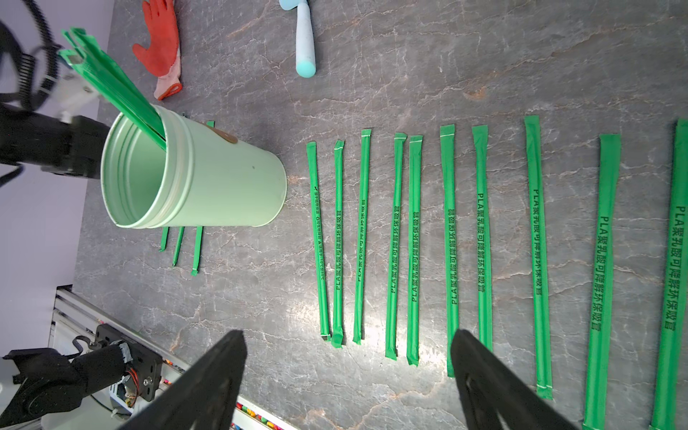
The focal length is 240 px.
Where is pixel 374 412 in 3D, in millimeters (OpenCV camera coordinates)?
(33, 213, 270)

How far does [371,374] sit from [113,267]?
1.810 feet

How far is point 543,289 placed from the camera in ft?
0.716

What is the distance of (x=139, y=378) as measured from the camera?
0.421 metres

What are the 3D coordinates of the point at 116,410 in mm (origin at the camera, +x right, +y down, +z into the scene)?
(-419, 343, 440)

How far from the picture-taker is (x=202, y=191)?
22.4 centimetres

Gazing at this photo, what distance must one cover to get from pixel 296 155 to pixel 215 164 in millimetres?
119

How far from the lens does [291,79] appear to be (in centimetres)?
34.5

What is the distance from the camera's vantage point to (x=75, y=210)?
0.563 metres

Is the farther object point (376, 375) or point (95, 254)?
point (95, 254)

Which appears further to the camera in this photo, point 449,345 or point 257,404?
point 257,404

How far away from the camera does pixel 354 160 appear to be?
0.300 meters

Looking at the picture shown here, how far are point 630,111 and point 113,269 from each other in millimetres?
792

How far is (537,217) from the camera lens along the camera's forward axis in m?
0.223

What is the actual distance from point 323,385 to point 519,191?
299mm

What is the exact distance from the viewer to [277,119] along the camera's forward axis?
0.350m
